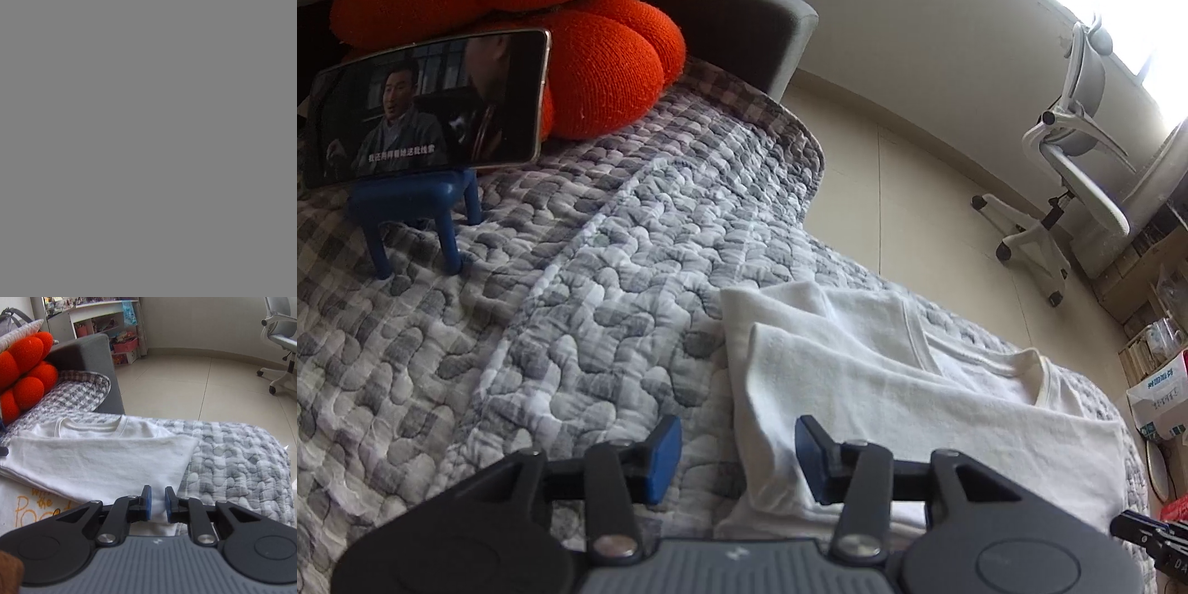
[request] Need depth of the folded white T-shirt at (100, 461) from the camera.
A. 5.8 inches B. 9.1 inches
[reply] B
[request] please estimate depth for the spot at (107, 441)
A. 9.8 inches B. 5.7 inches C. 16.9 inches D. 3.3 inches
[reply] A
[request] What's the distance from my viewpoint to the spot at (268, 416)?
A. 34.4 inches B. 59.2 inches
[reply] A
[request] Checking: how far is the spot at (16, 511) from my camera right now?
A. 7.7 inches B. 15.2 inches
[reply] A
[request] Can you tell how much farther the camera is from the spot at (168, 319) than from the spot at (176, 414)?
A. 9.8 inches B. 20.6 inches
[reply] B
